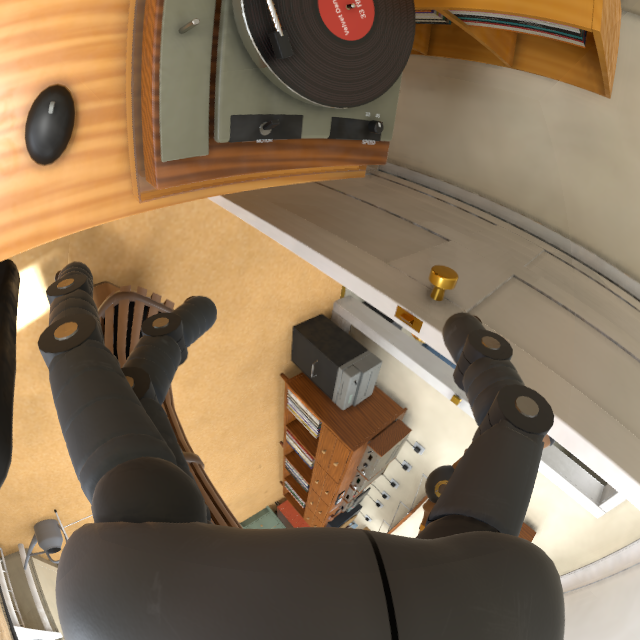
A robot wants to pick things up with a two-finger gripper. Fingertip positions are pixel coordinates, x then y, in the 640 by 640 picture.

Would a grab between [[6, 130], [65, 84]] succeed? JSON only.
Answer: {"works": false, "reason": "slips"}

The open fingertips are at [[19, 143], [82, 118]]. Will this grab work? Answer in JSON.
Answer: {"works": true}

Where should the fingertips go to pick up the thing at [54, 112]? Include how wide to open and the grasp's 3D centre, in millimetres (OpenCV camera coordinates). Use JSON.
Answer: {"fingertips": [[19, 125], [82, 126]], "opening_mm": 86, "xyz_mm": [-321, -232, 240]}

